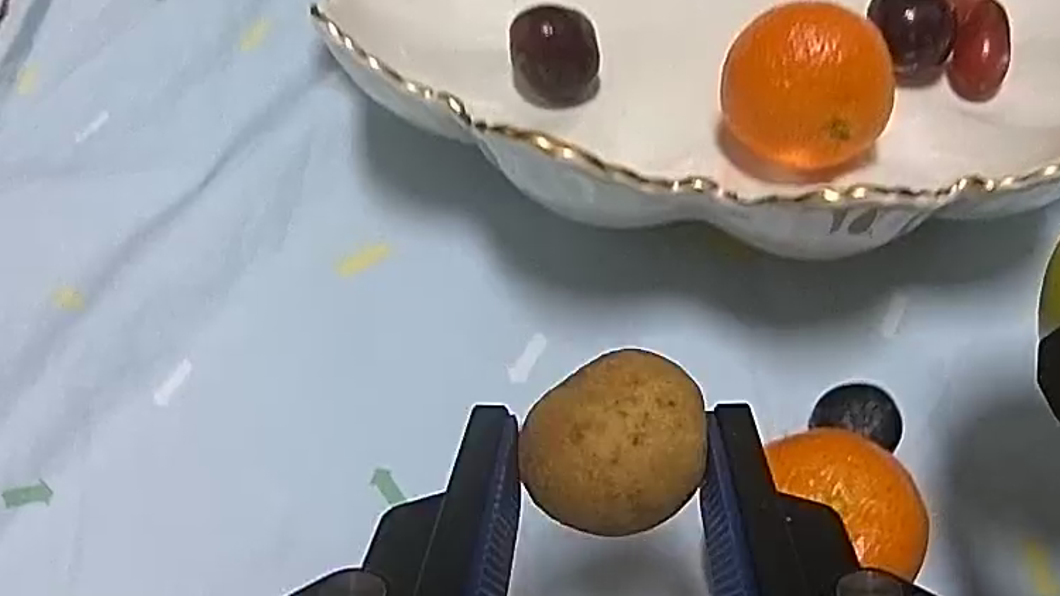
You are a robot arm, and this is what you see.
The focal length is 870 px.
(1) If a ripple spread out evenly in all directions from the camera, which object would it pass second, the dark fruit at column 551, row 44 or the small tan fruit at column 614, row 439?
Solution: the dark fruit
(2) Using a depth slice that isolates whichever of the dark fruit at column 551, row 44 and the small tan fruit at column 614, row 439 is nearer, would the slice exclude the small tan fruit at column 614, row 439?
Solution: no
(3) In photo terms, if a rope tied to the pale blue cloth at column 198, row 307 is pulled rightwards, does the pale blue cloth at column 198, row 307 move toward the centre or away from the centre?
Solution: toward the centre
